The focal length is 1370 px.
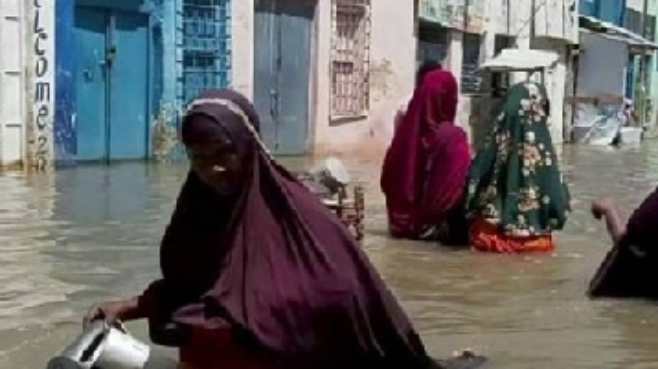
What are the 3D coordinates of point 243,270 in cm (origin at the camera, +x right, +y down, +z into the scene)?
(-26, 26, 414)

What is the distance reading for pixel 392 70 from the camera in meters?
20.7

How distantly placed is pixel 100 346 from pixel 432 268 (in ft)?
13.4

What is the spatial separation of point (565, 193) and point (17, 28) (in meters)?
7.02

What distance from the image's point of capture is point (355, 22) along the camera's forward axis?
19.9 meters

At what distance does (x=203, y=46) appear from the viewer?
54.9 feet

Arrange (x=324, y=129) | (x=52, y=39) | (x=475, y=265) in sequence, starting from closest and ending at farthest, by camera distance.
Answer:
1. (x=475, y=265)
2. (x=52, y=39)
3. (x=324, y=129)

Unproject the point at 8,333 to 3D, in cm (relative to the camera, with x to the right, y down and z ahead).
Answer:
(-129, 60, 558)

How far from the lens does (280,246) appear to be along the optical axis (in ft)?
13.5

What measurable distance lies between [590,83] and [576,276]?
2285 cm

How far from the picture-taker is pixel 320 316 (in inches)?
165

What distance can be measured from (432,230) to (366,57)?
1096cm

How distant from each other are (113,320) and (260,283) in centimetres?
55

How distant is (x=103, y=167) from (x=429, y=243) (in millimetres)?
6470

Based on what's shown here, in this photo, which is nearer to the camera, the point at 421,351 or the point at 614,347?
the point at 421,351

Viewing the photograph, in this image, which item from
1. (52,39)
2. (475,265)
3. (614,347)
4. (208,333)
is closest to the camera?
(208,333)

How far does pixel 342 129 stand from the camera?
19.5 meters

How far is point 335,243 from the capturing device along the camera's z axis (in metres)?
4.20

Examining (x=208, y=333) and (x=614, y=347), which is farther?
(x=614, y=347)

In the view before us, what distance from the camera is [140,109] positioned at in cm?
1598

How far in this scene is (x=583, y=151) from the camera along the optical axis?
25.0m

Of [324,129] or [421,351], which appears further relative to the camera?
[324,129]

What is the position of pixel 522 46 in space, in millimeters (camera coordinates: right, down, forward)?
(3678, -2617, 25983)
